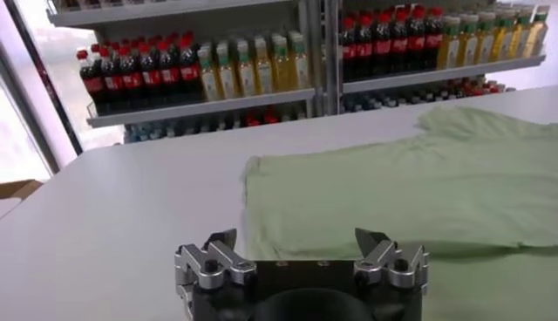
the spot at x=454, y=250 range from camera (centimeters): 28.7
estimated depth of the spot at x=132, y=58 (centimeters): 106.2
the spot at x=70, y=288 to the spot at x=454, y=250 straight line (centimeters): 40.0
the spot at x=146, y=30 or the spot at x=408, y=282 nearer camera: spot at x=408, y=282
3D distance between the spot at x=132, y=58 and the spot at x=518, y=124 (centimeters): 116.7
